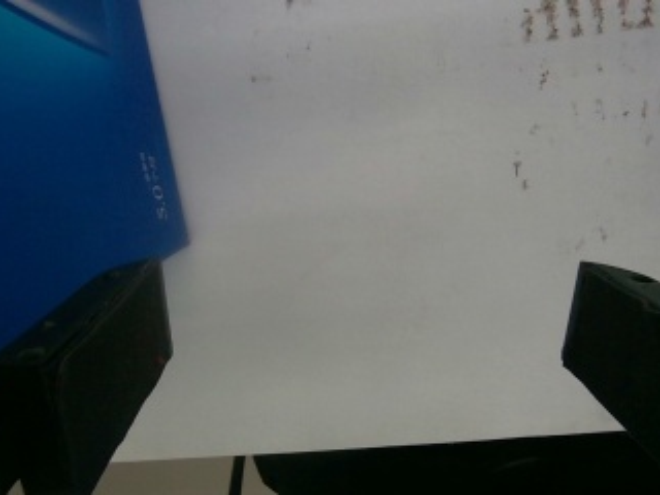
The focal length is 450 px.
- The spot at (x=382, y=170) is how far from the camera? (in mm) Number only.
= 238
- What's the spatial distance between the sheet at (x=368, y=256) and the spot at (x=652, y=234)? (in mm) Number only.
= 153
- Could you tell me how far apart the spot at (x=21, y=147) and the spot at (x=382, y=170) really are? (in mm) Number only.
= 162
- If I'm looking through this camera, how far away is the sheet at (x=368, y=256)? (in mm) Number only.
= 249
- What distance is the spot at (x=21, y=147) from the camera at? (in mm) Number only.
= 127
